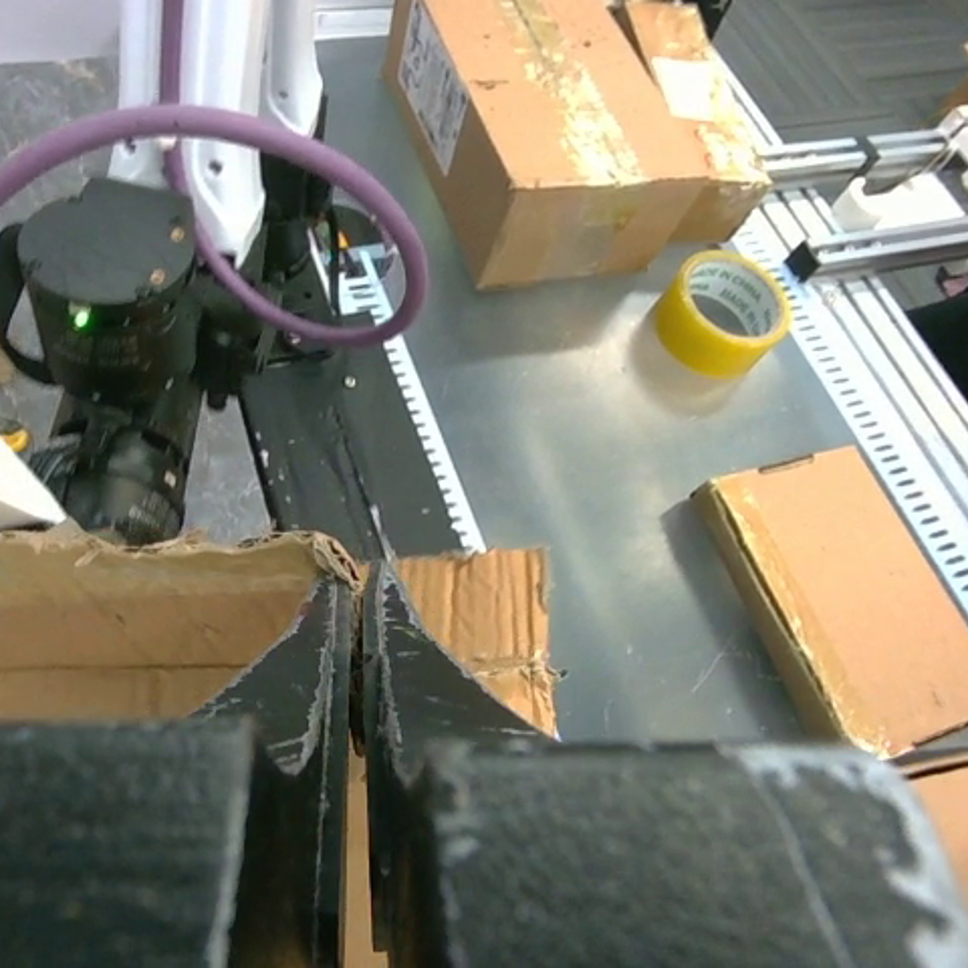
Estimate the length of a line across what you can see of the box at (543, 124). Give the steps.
True size ≈ 18.9 cm
Endpoints: (428, 174), (651, 78)
Size in pixels = √((651 - 428)² + (174 - 78)²) = 243 px
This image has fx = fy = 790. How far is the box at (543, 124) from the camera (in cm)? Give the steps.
Distance from the camera = focal length × true size / size in pixels = 790 × 18.9 / 243 = 61.4 cm
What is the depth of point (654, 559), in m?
0.548
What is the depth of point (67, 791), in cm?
3.3
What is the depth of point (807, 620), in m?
0.506
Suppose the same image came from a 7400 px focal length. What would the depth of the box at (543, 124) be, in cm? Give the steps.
Distance from the camera = focal length × true size / size in pixels = 7400 × 18.9 / 243 = 575.6 cm
